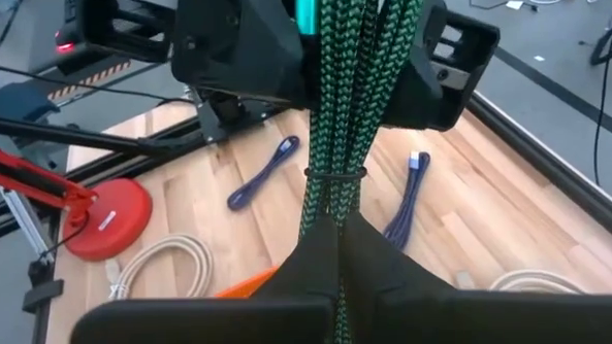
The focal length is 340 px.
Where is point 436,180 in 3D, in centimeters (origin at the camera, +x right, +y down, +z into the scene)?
(18.8, 1.3, 48.5)

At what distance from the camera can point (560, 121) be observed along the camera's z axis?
4.871 ft

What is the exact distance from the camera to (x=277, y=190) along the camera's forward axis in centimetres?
53.5

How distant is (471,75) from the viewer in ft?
0.549

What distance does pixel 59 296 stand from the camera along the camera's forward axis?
500 mm

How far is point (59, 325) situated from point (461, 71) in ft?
1.941

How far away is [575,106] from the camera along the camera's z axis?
4.961 feet

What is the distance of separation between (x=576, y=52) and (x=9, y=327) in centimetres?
235.7

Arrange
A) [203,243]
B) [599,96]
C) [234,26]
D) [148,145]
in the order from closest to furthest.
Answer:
[234,26], [203,243], [148,145], [599,96]

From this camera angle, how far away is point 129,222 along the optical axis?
52.7 centimetres

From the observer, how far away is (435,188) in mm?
478

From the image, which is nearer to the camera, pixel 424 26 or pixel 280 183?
pixel 424 26

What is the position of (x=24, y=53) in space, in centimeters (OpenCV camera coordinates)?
(-252.6, -106.9, 295.3)

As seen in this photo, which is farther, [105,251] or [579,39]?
[579,39]

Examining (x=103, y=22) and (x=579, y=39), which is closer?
(x=103, y=22)

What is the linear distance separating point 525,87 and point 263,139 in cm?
159.8

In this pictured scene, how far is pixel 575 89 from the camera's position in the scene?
5.154 ft

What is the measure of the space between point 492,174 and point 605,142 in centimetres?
133.0

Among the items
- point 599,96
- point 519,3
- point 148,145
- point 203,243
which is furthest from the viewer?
point 519,3

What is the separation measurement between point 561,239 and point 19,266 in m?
0.810

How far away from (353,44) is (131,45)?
10.5 centimetres

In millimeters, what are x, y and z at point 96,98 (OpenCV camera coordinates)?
(-1417, -499, 2237)

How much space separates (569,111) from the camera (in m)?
1.504
